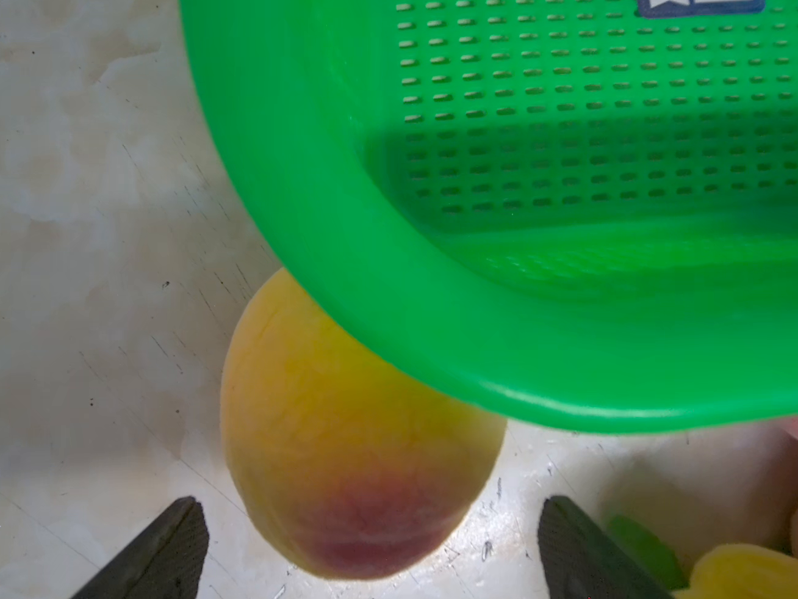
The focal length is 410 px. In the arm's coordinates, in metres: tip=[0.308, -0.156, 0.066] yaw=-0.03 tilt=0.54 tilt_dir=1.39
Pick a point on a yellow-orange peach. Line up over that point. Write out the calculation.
Yellow-orange peach: at (347, 447)
Where the gripper would land: (365, 524)
Error right in the picture ≈ -0.005 m
Error up in the picture ≈ 0.022 m
Picture right, in the arm's axes = (cos(yaw), sin(yaw)) = (cos(-0.03), sin(-0.03)) = (1.000, -0.030)
Picture up, in the arm's axes = (-sin(yaw), cos(yaw)) = (0.030, 1.000)
Move = error right × picture right + error up × picture up = -0.005 × (1.000, -0.030) + 0.022 × (0.030, 1.000) = (-0.004, 0.022) m
Goal = tip + move = (0.308, -0.156) + (-0.004, 0.022) = (0.304, -0.134) m
Distance to move = √((-0.004)² + 0.022²) = 0.022 m
Lined up to begin with (within 0.02 m)? 0.022 ≥ 0.02, so no
